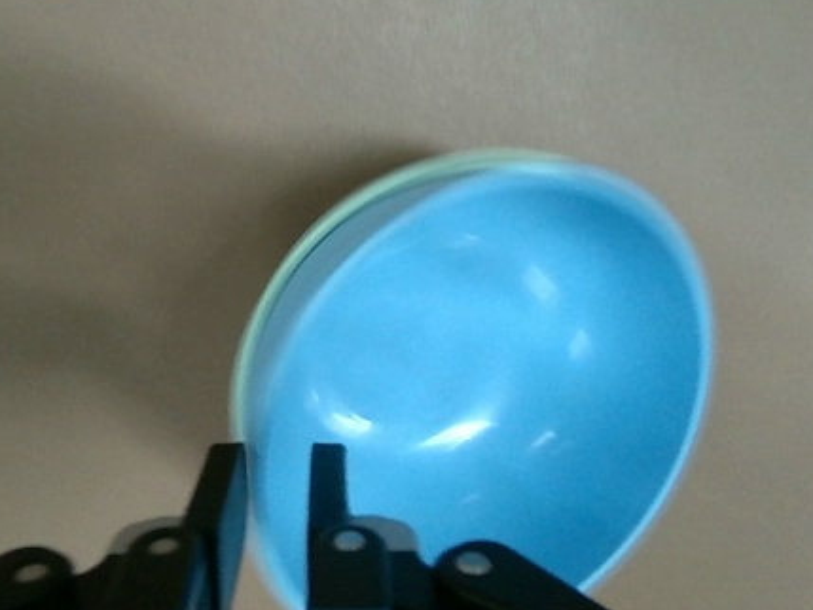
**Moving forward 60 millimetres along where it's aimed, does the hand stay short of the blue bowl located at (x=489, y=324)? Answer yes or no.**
yes

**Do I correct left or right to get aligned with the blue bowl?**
right

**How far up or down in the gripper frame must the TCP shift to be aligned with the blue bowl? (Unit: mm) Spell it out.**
up by nineteen millimetres

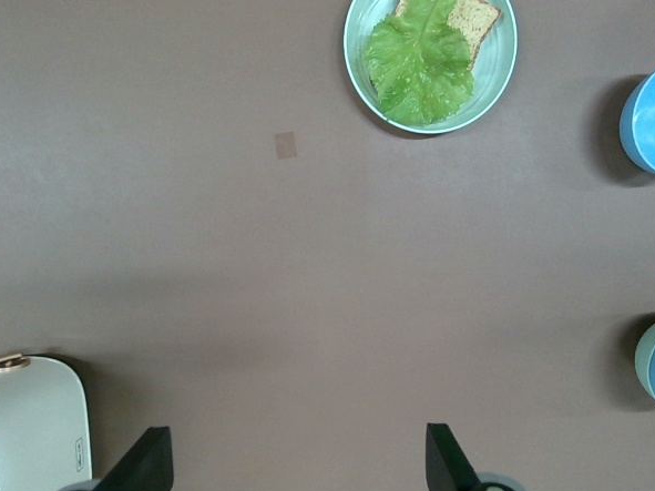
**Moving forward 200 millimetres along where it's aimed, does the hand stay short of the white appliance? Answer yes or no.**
yes

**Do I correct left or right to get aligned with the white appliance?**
left

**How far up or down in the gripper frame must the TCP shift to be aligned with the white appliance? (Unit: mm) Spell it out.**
down by one hundred forty-one millimetres

